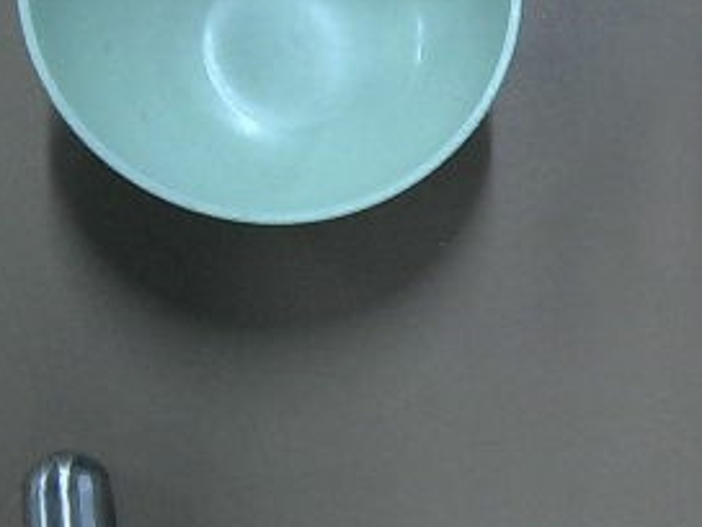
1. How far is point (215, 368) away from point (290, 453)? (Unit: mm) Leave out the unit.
35
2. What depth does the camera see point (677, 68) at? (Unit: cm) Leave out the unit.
38.5
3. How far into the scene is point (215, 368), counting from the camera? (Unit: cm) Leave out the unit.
37.5
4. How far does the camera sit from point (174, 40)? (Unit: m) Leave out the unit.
0.380
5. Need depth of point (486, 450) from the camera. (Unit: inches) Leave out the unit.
14.5
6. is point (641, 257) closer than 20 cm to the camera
no
